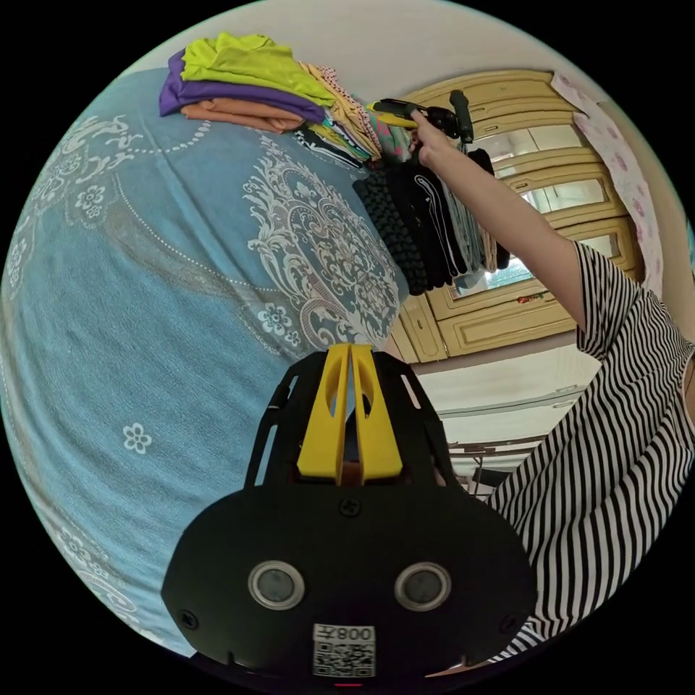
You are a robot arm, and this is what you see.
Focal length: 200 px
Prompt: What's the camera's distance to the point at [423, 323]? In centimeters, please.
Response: Around 161.5 centimeters

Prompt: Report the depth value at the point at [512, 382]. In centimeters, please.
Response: Around 150.7 centimeters

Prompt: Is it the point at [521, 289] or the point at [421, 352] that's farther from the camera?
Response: The point at [421, 352]

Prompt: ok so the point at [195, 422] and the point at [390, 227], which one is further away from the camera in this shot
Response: The point at [390, 227]

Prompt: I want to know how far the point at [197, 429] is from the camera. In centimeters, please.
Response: Around 13.3 centimeters

